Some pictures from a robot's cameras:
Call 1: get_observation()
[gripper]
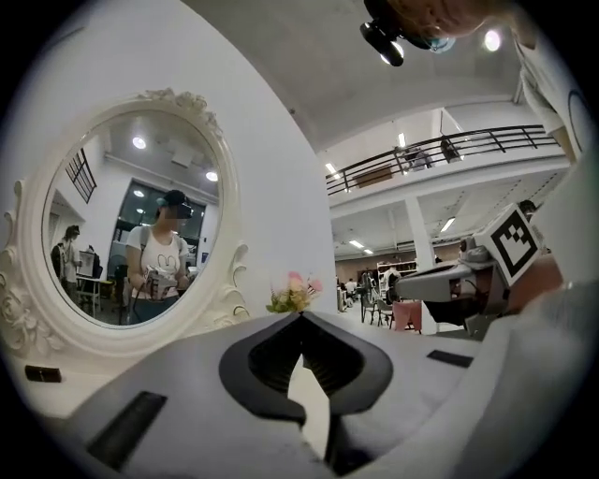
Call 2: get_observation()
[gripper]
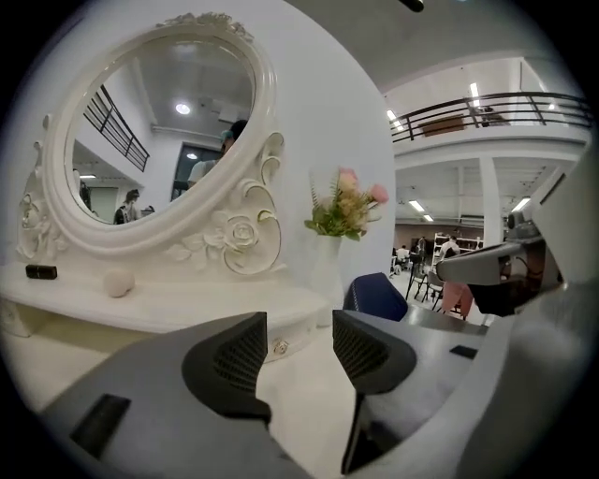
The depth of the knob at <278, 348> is 0.17 m.
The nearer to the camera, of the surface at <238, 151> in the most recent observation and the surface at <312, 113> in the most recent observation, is the surface at <238, 151> in the most recent observation.
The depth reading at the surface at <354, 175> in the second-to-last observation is 3.46 m.
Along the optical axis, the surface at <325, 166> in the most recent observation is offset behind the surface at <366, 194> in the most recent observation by 0.12 m.
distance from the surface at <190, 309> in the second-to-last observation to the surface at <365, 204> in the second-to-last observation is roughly 3.19 m
